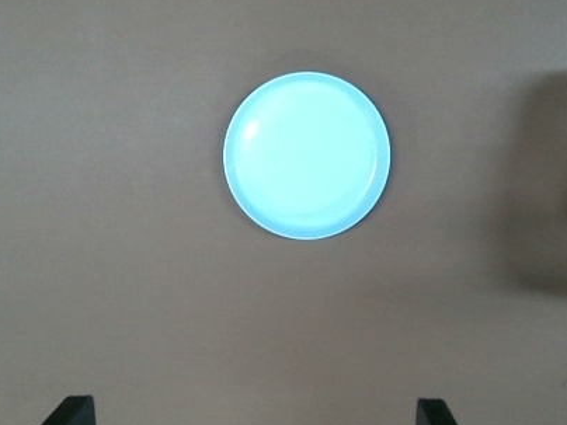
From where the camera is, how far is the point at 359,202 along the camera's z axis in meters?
0.615

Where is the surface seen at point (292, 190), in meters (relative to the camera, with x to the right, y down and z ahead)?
(0.010, -0.025, 0.620)

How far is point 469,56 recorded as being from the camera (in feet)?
1.991

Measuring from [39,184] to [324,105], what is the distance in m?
0.343

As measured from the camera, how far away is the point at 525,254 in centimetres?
62.8

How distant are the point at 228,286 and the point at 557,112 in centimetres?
42.7

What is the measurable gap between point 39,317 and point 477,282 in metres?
0.525

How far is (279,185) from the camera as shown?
62.0cm

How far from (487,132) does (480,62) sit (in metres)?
0.078

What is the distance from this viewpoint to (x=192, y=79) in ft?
2.033

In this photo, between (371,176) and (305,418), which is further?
(305,418)

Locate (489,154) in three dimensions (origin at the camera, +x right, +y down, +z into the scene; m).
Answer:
(0.234, -0.065, 0.617)

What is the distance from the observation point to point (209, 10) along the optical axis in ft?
2.004

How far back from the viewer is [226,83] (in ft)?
2.030

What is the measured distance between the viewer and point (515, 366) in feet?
2.107

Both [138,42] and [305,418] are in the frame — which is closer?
[138,42]

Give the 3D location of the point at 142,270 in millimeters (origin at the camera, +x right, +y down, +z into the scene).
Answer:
(-167, 68, 645)

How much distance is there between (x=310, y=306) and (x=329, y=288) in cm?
3.1

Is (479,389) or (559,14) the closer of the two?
(559,14)

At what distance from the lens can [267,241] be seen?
2.087 ft

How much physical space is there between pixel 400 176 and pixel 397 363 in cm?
22.5
